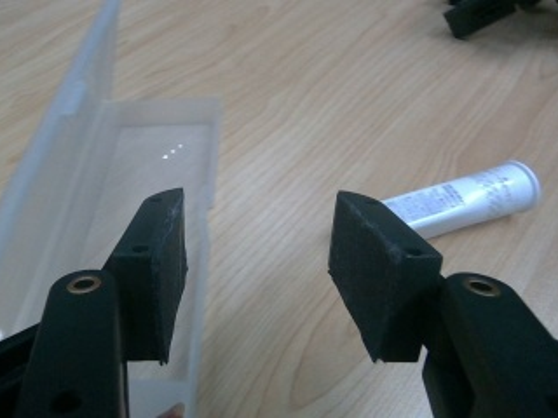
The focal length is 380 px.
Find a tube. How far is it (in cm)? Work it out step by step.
Pixel: (466, 199)
Endpoints: (457, 179), (471, 225)
Span in the image = sqrt((471 - 457)^2 + (225 - 179)^2) = 48 px
Actual span ≈ 2.4 cm
Depth = focal length * actual span / span in the image = 380 * 2.4 / 48 = 19.0 cm
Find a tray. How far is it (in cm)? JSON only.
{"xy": [152, 157], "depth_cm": 24.0}
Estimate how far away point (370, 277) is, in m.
0.084
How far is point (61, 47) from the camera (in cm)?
33.2
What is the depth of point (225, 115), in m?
0.259
